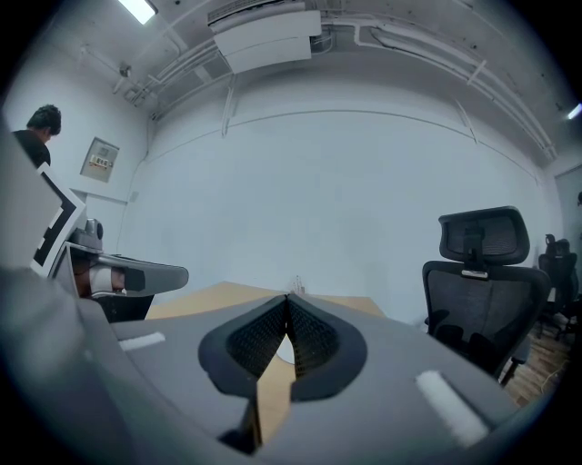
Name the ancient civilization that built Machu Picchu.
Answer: The Inca
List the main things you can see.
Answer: A gripper, a light wooden table, a mesh chair, a person with dark hair, a marker board with black and white markings, and pipes along the ceiling.
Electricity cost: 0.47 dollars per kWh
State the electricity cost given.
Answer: 0.47 dollars per kWh
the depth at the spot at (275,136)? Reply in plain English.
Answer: In camera coordinates, the spot at (275,136) has a depth of 97.2 cm.
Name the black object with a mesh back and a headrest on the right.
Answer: It is an office chair.
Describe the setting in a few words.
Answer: An indoor room with white walls
